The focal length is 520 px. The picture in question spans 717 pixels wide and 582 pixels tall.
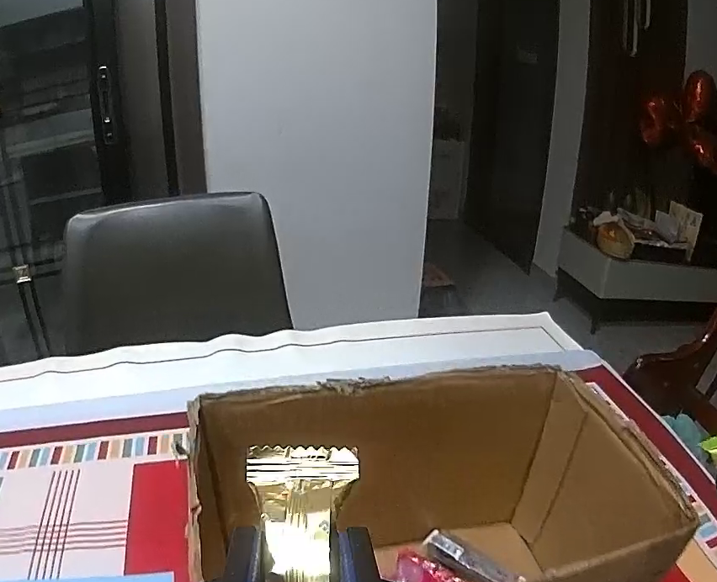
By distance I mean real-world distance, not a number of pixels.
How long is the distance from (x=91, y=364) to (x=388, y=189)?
0.995 meters

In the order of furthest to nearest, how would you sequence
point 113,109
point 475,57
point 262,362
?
point 475,57 → point 113,109 → point 262,362

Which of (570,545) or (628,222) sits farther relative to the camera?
(628,222)

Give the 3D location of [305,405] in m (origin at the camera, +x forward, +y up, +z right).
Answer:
(0.279, -0.063, -0.029)

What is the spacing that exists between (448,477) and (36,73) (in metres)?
1.392

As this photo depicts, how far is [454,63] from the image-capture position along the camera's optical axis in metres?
3.384

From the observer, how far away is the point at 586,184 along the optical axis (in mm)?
2397

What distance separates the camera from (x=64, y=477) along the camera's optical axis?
0.387 metres

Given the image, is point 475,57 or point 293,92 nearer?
point 293,92

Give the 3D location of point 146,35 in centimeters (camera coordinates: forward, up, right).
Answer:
(114.2, 68.9, -50.4)

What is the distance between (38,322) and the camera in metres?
1.396

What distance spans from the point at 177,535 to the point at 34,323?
1.365 m

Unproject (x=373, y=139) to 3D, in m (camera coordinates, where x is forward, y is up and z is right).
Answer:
(1.328, 0.403, 0.045)

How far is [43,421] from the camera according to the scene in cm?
45.6

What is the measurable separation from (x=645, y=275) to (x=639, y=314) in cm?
28.8

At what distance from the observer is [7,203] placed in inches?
48.20

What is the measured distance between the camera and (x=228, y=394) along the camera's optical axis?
0.270 m

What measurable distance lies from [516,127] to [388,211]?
1.961 meters

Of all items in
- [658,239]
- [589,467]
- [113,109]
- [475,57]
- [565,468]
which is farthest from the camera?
[475,57]

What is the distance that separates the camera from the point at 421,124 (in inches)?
52.78

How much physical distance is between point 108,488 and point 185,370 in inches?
7.46

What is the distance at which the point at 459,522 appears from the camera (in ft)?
1.155

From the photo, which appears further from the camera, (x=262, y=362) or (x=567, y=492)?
(x=262, y=362)
